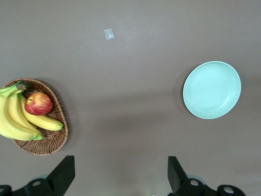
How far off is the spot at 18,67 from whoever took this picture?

Approximately 0.523 m.

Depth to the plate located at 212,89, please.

Approximately 0.547 m.

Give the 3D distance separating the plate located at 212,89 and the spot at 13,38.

Approximately 0.679 m.

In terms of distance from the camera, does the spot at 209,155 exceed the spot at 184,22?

Yes.

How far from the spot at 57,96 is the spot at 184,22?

Approximately 0.488 m.

